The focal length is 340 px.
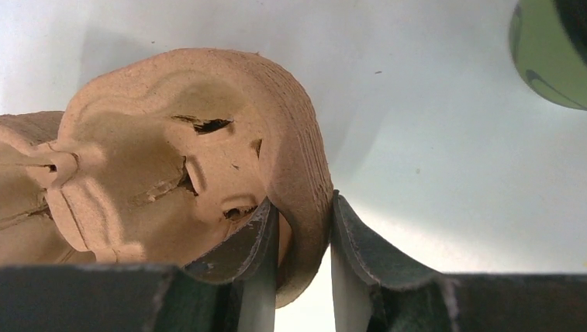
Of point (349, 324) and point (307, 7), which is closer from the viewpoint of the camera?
point (349, 324)

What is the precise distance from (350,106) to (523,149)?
88mm

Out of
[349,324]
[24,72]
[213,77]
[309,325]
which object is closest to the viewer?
[349,324]

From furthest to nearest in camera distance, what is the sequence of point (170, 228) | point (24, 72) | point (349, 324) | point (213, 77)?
point (24, 72) > point (170, 228) > point (213, 77) > point (349, 324)

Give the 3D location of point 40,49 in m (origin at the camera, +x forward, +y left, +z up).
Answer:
(0.259, 0.191, 0.088)

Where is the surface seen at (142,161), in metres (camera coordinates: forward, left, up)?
(0.173, 0.077, 0.002)

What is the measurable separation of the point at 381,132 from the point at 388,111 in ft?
0.04

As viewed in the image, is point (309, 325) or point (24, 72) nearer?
point (309, 325)

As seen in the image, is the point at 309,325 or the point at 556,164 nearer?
the point at 556,164

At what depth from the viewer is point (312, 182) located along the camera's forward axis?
0.13 meters

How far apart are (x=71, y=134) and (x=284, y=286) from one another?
113mm

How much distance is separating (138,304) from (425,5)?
0.591 ft

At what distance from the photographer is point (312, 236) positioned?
0.13 metres

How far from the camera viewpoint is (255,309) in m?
0.07

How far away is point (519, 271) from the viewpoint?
0.16m

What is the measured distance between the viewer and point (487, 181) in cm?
16.2

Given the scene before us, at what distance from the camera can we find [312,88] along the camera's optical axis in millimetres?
188

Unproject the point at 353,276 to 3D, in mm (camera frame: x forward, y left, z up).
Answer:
(72, -13, -24)

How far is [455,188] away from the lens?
16.8cm

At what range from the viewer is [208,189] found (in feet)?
0.61

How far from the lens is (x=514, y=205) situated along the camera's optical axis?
0.16m

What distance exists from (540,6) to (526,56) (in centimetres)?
3.1

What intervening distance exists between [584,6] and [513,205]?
0.12 m
